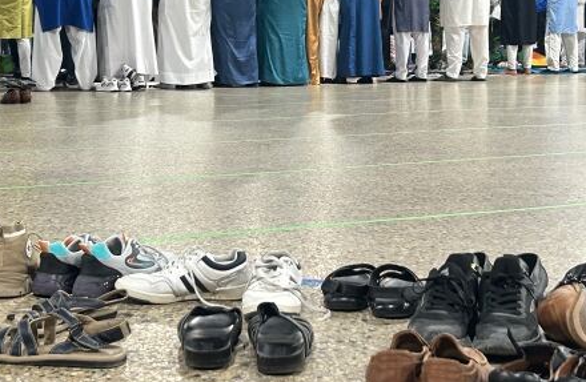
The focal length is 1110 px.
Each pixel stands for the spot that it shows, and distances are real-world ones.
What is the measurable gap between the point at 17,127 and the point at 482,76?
19.2 feet

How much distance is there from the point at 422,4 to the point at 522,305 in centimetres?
904

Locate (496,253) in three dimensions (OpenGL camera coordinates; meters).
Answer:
(0.51, -0.16, -2.77)

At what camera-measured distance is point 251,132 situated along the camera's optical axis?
19.3ft

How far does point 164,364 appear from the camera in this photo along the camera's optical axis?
200cm

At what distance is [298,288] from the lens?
2.32 m

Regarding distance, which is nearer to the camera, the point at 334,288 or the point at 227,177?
the point at 334,288

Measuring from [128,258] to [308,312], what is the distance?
0.44 metres

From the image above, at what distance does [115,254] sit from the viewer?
8.08 ft

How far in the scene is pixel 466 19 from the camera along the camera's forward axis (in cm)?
1082

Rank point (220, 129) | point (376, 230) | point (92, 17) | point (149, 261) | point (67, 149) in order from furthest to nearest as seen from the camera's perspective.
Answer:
point (92, 17) > point (220, 129) > point (67, 149) > point (376, 230) > point (149, 261)

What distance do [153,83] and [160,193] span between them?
280 inches

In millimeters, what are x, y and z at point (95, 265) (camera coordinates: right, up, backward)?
(-430, -162, -2430)

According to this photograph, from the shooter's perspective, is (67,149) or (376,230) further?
(67,149)

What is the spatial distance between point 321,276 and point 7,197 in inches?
59.9

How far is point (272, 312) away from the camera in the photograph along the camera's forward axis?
204 cm

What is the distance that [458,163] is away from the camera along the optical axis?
4.52m

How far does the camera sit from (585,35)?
45.6ft

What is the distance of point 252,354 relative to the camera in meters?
2.03

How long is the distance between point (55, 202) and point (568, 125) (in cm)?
338

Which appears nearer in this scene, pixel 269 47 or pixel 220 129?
pixel 220 129

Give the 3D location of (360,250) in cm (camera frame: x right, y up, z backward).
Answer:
(17, -15, -284)

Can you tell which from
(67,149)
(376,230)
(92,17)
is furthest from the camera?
(92,17)
